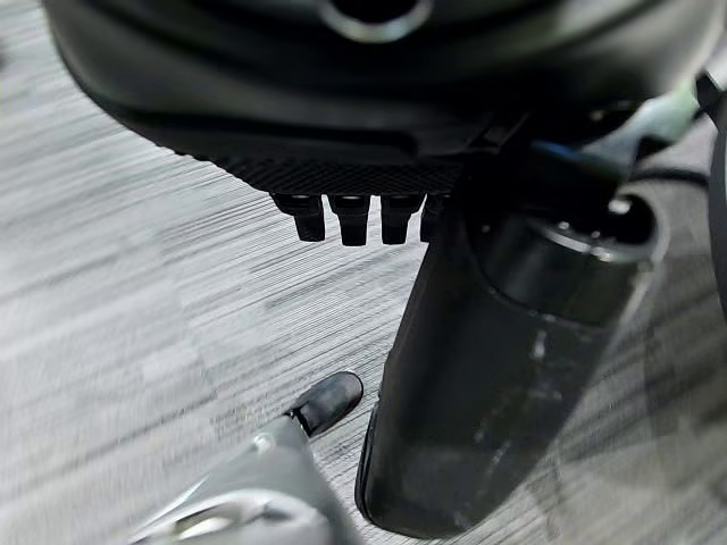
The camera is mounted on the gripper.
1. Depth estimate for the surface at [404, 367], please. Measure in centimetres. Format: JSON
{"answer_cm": 6.3}
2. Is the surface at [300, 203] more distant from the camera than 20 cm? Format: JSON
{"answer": false}
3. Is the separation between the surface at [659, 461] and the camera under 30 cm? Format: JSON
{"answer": false}
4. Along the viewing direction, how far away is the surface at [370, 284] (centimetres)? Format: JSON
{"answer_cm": 63.6}
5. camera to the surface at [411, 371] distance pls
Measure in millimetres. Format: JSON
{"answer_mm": 61}
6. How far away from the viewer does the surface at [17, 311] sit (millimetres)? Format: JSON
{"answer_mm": 564}
